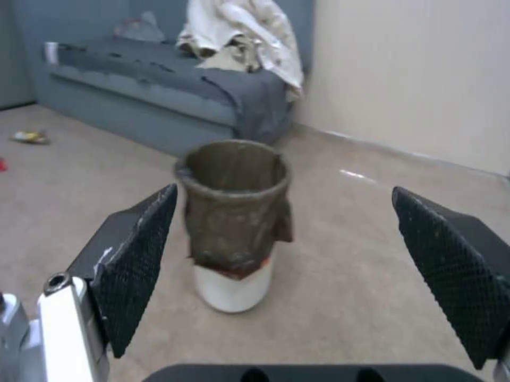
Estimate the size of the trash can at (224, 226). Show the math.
True size: about 22.2 cm
Edge pixels: (188, 233), (291, 215)
Size in the image = sqrt((291 - 188)^2 + (233 - 215)^2) = 105 px
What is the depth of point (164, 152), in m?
1.188
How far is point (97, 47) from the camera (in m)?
1.303
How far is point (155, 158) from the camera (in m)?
1.143
